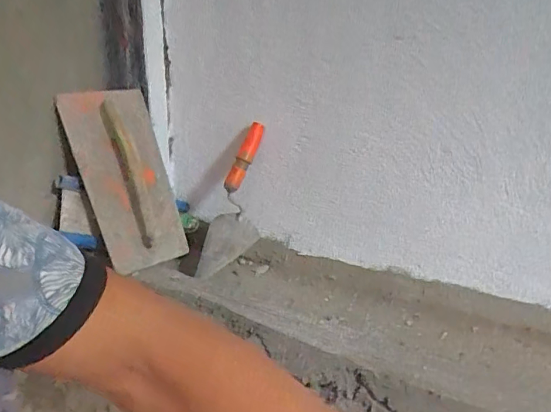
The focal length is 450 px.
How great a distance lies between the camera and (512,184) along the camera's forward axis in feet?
2.42

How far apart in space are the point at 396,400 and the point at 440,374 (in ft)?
0.23

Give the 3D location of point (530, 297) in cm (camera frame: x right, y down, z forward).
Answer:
(43.5, 15.7, 77.0)

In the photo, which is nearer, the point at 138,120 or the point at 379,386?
the point at 379,386

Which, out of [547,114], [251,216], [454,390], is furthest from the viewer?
[251,216]

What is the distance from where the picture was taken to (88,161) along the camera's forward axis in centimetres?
75.0

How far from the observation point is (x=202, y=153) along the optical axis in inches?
36.24

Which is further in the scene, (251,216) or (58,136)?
(251,216)

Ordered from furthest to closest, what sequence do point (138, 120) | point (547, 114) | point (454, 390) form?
point (138, 120)
point (547, 114)
point (454, 390)

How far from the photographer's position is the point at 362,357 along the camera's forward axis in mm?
626

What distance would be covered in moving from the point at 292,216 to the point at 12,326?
71.1cm

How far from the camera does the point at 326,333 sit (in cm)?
66.8

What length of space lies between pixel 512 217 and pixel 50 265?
723 mm

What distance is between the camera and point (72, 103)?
0.74 metres

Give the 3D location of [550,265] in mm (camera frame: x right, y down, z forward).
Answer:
(453, 99, 743)

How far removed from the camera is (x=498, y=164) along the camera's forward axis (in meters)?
0.74

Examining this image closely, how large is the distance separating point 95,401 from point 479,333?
0.64m

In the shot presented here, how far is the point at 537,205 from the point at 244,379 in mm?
647

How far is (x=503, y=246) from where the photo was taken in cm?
76.5

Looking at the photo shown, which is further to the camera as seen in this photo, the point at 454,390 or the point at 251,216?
the point at 251,216

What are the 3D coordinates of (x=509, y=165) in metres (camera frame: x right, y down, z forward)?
(0.378, -0.066, 0.731)

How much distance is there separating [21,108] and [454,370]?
30.20 inches

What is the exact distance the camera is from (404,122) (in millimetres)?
735
